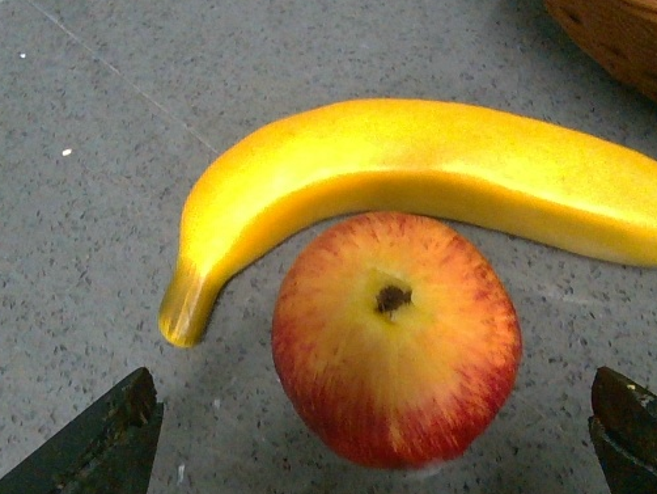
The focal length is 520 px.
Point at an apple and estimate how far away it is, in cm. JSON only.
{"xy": [395, 338], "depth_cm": 12.4}
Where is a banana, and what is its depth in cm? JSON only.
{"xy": [422, 173], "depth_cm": 17.6}
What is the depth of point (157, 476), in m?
0.171
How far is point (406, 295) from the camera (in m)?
0.129
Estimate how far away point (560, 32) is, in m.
0.243
